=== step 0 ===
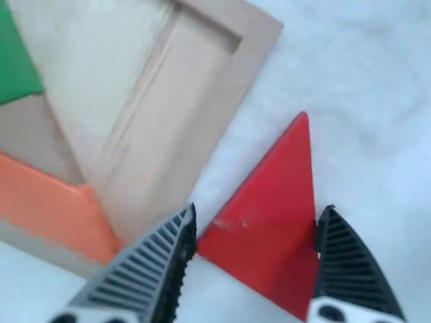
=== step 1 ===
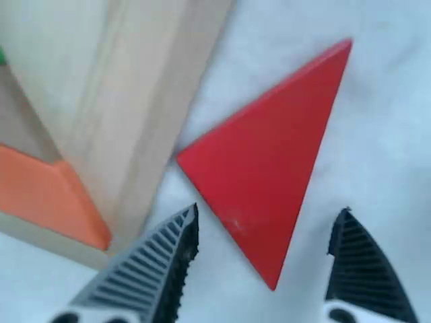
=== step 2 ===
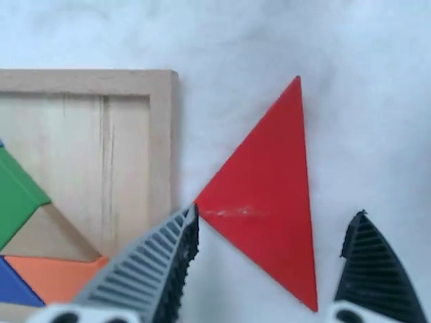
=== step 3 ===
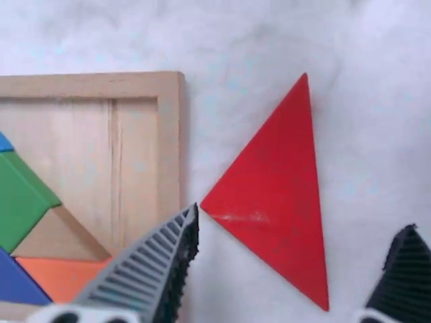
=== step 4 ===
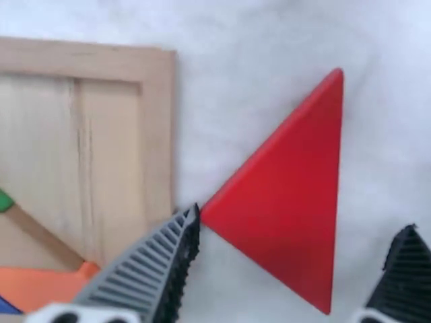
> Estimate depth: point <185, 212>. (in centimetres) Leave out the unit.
11.2
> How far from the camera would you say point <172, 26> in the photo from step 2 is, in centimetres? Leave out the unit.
12.9
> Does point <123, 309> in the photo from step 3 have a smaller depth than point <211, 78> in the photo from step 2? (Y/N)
Y
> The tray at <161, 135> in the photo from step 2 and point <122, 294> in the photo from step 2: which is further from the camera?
tray at <161, 135> in the photo from step 2
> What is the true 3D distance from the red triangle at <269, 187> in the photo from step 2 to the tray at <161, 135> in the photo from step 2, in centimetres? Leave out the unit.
5.0
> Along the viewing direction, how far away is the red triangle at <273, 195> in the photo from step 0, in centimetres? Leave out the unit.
11.6
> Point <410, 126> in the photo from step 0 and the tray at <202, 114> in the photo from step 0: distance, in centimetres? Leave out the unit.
7.9
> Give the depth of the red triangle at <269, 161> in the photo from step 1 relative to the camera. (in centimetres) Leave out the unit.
11.1
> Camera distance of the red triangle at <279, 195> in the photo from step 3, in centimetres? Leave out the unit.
12.2
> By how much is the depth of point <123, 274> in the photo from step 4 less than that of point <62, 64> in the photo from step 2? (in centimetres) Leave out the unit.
5.2
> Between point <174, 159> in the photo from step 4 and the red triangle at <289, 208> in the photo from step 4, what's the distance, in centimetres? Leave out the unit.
4.5
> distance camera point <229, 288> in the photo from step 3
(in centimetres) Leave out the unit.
13.7
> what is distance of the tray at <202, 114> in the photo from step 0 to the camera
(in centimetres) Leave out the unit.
11.4
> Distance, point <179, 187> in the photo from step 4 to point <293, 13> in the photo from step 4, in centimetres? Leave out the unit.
7.0
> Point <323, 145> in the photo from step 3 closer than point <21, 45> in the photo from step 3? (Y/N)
Y
